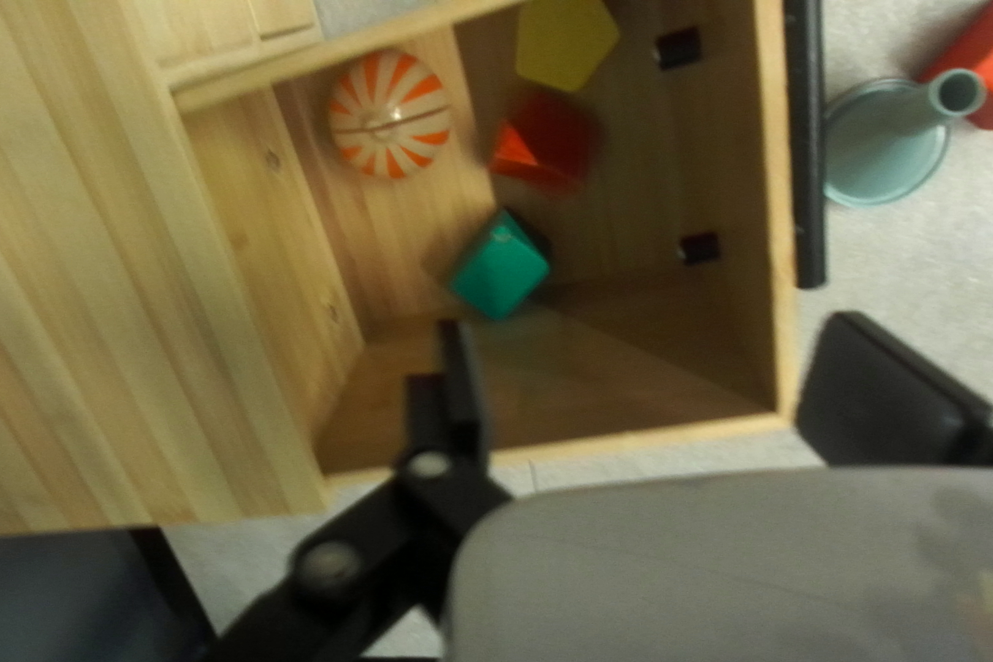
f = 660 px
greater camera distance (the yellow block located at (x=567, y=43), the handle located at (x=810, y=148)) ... yellow block
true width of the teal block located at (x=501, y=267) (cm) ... 5
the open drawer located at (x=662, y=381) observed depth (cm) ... 24
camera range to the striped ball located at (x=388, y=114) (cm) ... 28
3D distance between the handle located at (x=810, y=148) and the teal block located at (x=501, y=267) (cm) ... 13
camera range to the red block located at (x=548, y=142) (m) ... 0.30
